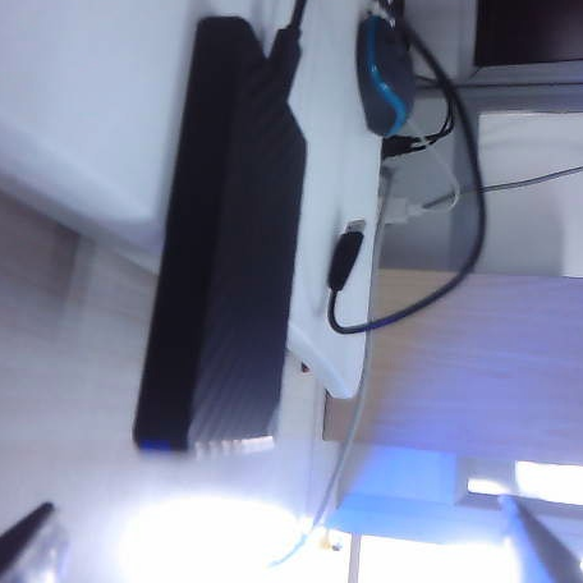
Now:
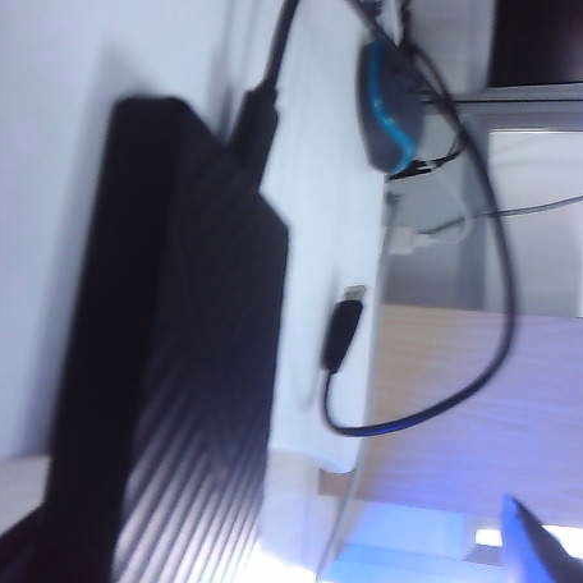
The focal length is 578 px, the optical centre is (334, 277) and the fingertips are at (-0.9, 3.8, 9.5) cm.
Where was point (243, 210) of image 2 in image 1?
[278, 110]
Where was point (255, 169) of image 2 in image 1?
[284, 83]
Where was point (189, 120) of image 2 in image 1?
[249, 29]
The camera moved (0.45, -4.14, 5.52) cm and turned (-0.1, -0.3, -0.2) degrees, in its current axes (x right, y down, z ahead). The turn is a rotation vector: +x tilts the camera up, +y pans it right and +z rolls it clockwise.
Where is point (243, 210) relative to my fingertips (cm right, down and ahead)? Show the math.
Same point in image 1: (278, 110)
Lens distortion: small
With the camera's turn undone = (278, 110) rotated by (0.1, 0.3, 0.2) degrees = (282, 109)
Shift in y = 109 - 210 = -101 px
Pixels from centre = 109 - 277 = -168 px
Depth = (focal length · move down - pixels from centre · move ahead) / shift = (578 · (-4.14) - (-168) · 5.52) / (-101) = (-2392.92 - (-927.36)) / (-101) = -1465.56 / (-101) = 14.5 cm
Right of the camera = (x - centre x) · depth / focal length = (243 - 334) · 14.5 / 578 = -2.3 cm
Down from the camera = (y - centre y) · depth / focal length = (210 - 277) · 14.5 / 578 = -1.7 cm
From the fingertips = (right, down, depth) - fingertips = (-2.3, -1.7, 14.5) - (-0.9, 3.8, 9.5) = (-1.4, -5.5, 5.0) cm
Would closing now pinch that exact spot? no
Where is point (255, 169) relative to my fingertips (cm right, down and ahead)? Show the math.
Same point in image 1: (284, 83)
Lens distortion: small
With the camera's turn undone = (284, 83) rotated by (0.1, 0.3, 0.2) degrees = (288, 82)
Shift in y = 82 - 169 = -87 px
Pixels from centre = 82 - 277 = -195 px
Depth = (focal length · move down - pixels from centre · move ahead) / shift = (578 · (-4.14) - (-195) · 5.52) / (-87) = (-2392.92 - (-1076.4)) / (-87) = -1316.52 / (-87) = 15.1 cm
Right of the camera = (x - centre x) · depth / focal length = (255 - 334) · 15.1 / 578 = -2.1 cm
Down from the camera = (y - centre y) · depth / focal length = (169 - 277) · 15.1 / 578 = -2.8 cm
From the fingertips = (right, down, depth) - fingertips = (-2.1, -2.8, 15.1) - (-0.9, 3.8, 9.5) = (-1.2, -6.6, 5.6) cm
Would closing now pinch that exact spot? no
